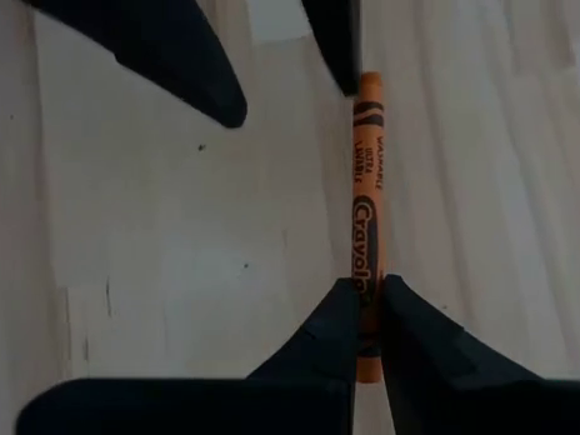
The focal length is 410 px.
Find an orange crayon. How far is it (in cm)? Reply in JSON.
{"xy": [366, 120], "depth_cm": 10.1}
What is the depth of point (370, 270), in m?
0.10
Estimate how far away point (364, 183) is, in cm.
10.1
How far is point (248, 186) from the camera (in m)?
0.17
